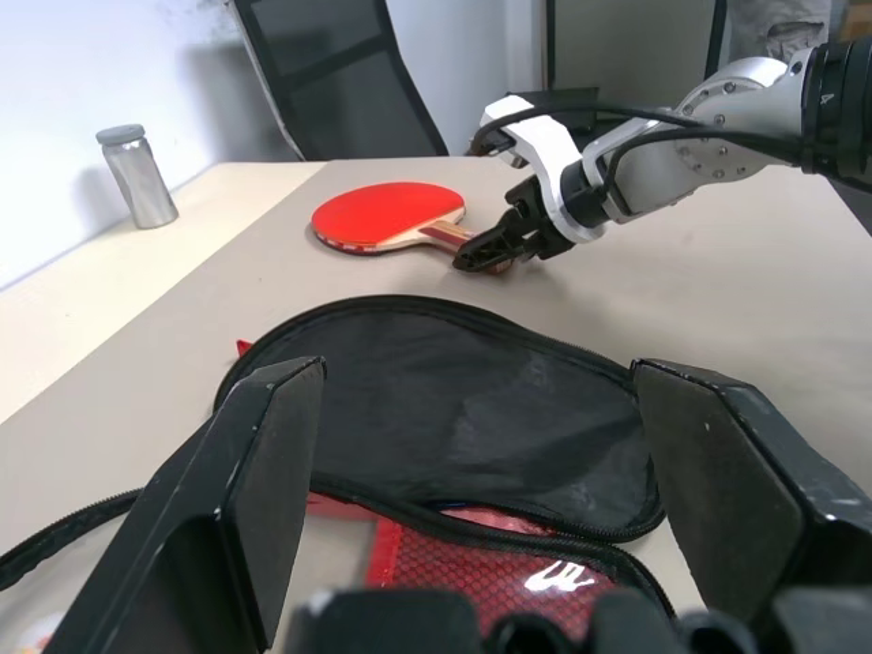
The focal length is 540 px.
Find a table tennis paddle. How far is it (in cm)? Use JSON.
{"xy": [391, 217], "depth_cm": 54.7}
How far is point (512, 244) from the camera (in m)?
0.409
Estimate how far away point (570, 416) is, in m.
0.299
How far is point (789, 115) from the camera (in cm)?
25.1
